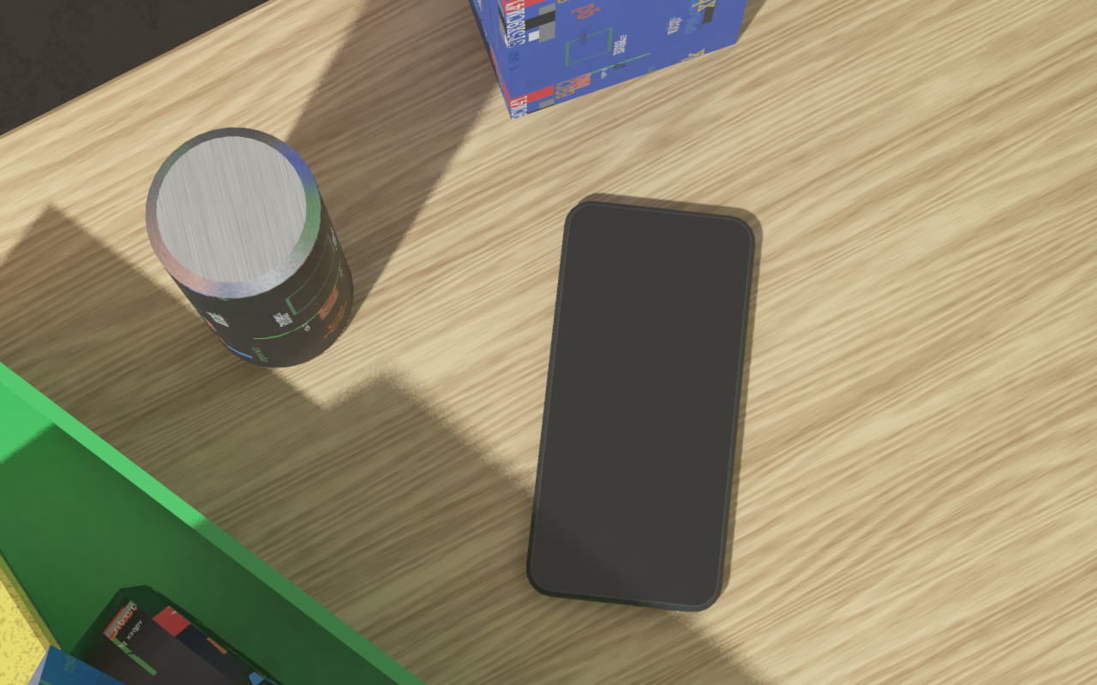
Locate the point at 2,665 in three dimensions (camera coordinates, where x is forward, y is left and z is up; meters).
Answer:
(0.728, 0.167, -0.099)

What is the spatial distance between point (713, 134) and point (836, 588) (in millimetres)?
168

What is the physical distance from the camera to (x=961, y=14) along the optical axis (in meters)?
0.863

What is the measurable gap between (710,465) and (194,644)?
0.195 metres

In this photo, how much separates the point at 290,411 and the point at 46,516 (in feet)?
0.302

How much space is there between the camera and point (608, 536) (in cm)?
82.1

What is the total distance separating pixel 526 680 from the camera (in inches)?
32.28

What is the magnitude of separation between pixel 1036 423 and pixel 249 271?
0.968ft

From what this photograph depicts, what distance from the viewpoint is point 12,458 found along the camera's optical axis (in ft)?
2.724

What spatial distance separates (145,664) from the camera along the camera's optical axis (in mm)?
737

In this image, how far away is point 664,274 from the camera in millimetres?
837

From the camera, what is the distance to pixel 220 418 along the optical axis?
83.6cm

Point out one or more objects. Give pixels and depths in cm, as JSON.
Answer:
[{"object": "phone", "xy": [641, 407], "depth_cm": 82.9}]

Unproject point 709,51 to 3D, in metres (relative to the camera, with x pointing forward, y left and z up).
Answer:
(0.858, -0.058, 0.105)

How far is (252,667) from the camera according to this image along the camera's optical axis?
0.762m
